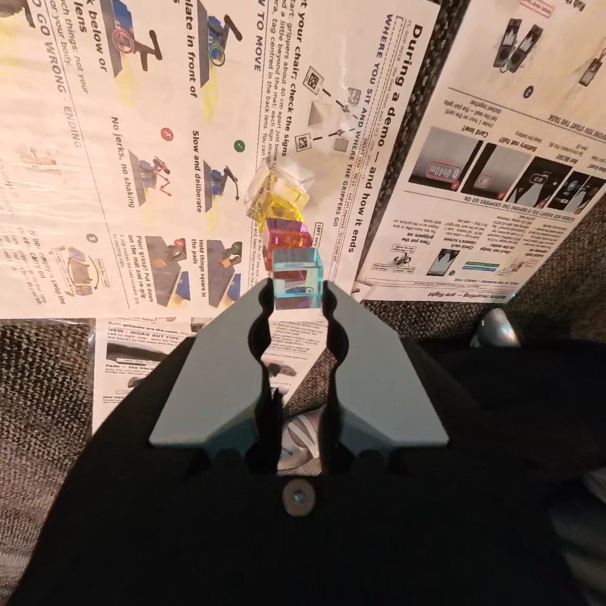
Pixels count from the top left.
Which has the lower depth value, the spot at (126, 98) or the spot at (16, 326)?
The spot at (126, 98).
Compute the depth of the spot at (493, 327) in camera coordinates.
39 cm.
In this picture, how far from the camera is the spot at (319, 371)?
44 cm.
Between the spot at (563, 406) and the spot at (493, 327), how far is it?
12 cm.
